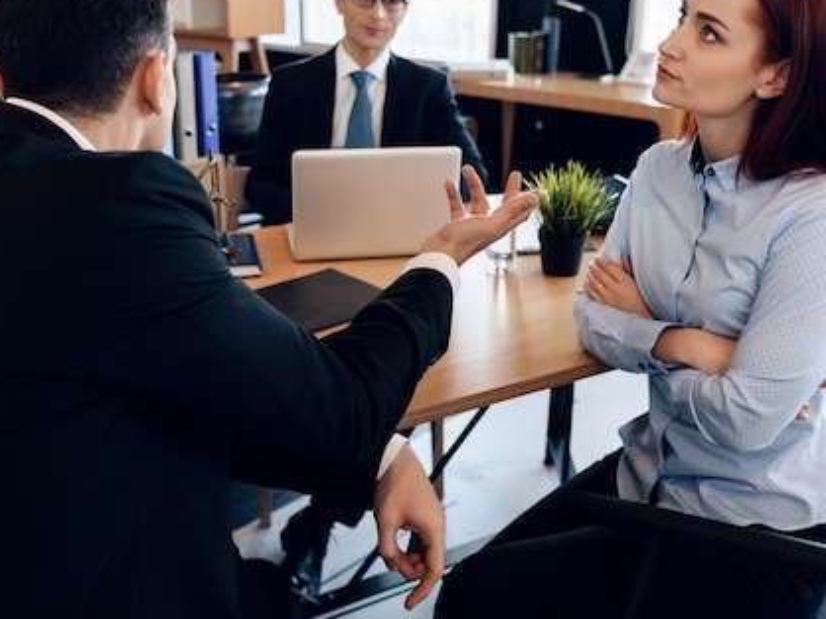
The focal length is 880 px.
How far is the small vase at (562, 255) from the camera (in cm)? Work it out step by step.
Endpoints: (561, 234), (561, 278)
Real span ~ 8.9 cm
Span in pixels = 278 - 234 = 44 px
Depth = focal length * real span / span in pixels = 880 * 8.9 / 44 = 178.0 cm
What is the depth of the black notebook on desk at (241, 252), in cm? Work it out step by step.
Endpoints: (241, 232), (241, 277)
Real span ~ 9.3 cm
Span in pixels = 277 - 232 = 45 px
Depth = focal length * real span / span in pixels = 880 * 9.3 / 45 = 181.9 cm
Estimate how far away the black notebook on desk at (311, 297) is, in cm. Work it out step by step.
Endpoints: (256, 290), (381, 291)
Real span ~ 22.7 cm
Span in pixels = sqrt((381 - 256)**2 + (291 - 290)**2) = 125 px
Depth = focal length * real span / span in pixels = 880 * 22.7 / 125 = 159.8 cm
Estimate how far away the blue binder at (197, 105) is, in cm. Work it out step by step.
Endpoints: (196, 50), (196, 160)
Real span ~ 25.2 cm
Span in pixels = 160 - 50 = 110 px
Depth = focal length * real span / span in pixels = 880 * 25.2 / 110 = 201.6 cm
